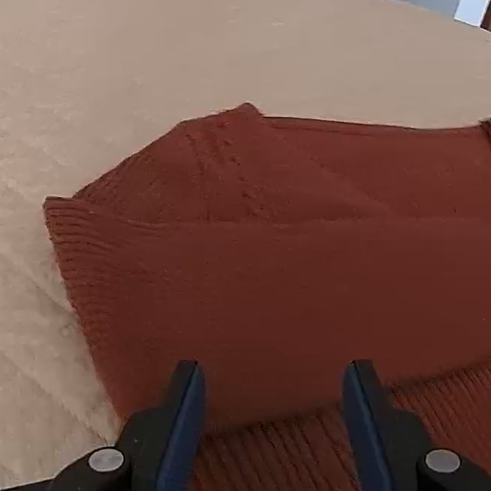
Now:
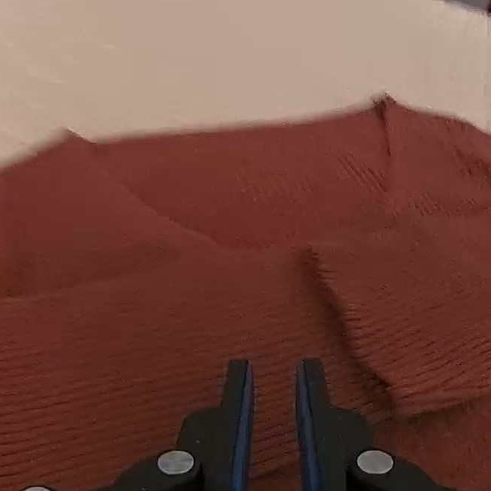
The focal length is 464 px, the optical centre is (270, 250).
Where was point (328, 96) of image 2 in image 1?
[441, 114]
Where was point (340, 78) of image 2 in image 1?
[448, 101]
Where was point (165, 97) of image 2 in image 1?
[312, 93]
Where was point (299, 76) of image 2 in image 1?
[415, 94]
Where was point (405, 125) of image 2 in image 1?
out of view
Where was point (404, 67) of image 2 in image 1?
out of view
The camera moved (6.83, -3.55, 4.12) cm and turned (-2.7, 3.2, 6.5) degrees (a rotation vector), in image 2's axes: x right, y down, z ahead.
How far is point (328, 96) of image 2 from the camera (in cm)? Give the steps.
Same point in image 1: (441, 114)
Lens distortion: too large to triangulate
Depth ≈ 32.2 cm
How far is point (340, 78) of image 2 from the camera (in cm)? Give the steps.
Same point in image 1: (448, 101)
Lens distortion: too large to triangulate
Depth ≈ 34.7 cm
